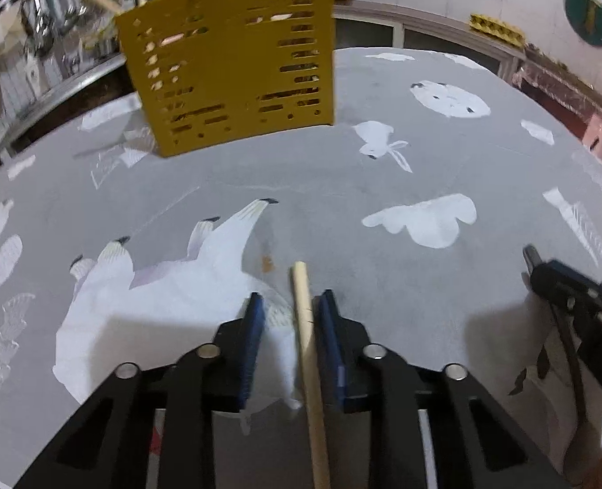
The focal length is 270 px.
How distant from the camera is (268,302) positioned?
0.123 metres

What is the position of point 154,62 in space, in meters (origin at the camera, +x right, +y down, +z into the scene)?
(-0.100, -0.124, 0.136)

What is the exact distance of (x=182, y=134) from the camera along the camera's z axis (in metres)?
0.189

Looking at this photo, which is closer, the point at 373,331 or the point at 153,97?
the point at 373,331

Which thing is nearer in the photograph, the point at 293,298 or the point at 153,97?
the point at 293,298

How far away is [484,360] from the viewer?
0.324ft

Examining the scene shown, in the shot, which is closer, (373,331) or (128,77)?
(373,331)

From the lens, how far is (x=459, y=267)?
0.423ft

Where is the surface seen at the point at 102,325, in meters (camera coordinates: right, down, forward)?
(-0.108, 0.046, 0.116)

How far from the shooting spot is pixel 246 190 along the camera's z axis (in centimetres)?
16.8

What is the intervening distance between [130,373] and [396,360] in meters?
0.079

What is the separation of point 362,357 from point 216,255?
9.3 cm

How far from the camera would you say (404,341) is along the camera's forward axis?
0.109 meters

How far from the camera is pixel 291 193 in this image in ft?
0.539

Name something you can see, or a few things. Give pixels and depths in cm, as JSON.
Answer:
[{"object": "wooden stick", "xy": [300, 283], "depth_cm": 12.4}, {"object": "yellow slotted utensil holder", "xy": [228, 59], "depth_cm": 15.2}]

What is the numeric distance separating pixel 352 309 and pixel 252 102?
0.532ft

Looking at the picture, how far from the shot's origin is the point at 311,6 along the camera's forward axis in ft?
0.435

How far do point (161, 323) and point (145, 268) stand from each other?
38 mm
